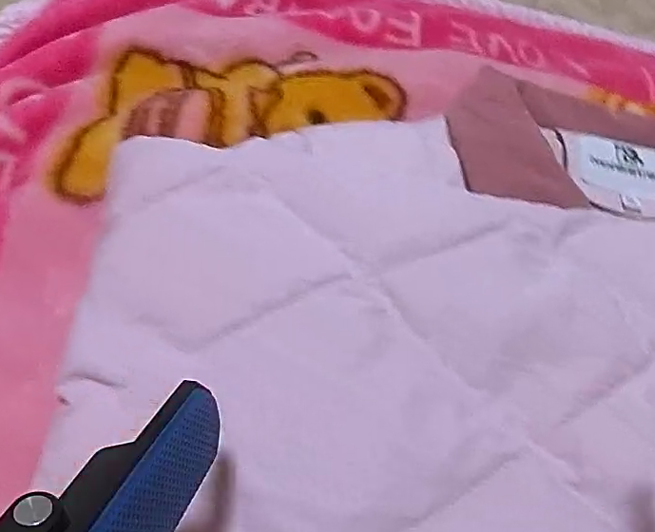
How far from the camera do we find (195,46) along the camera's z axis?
38.9 cm

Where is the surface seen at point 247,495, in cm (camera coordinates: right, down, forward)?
(-2.3, 6.0, 14.5)

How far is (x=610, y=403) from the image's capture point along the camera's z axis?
0.516ft

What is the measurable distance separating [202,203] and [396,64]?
242 mm

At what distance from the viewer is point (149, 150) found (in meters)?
0.232

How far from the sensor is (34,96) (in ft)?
1.073

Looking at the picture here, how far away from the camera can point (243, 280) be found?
0.189m

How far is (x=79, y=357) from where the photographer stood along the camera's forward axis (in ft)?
0.554

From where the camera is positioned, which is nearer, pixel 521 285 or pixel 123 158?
pixel 521 285

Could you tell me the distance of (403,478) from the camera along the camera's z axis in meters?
0.148

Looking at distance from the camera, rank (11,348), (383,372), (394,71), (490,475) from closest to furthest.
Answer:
(490,475), (383,372), (11,348), (394,71)

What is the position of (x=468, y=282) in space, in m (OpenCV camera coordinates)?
(0.046, 0.006, 0.189)

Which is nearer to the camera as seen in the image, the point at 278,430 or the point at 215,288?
the point at 278,430

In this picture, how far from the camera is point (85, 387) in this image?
16.3cm

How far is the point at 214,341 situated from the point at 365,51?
0.299 metres

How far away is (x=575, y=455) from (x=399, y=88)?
29.0 cm

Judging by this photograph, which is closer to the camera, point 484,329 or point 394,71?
point 484,329

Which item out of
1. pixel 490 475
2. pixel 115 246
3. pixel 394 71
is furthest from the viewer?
pixel 394 71

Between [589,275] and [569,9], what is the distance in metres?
0.539

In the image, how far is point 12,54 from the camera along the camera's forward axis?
0.364m

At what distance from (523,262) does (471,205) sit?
1.34 inches

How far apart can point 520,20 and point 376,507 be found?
1.627 ft

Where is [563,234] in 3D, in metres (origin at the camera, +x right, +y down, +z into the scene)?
(0.089, -0.012, 0.209)
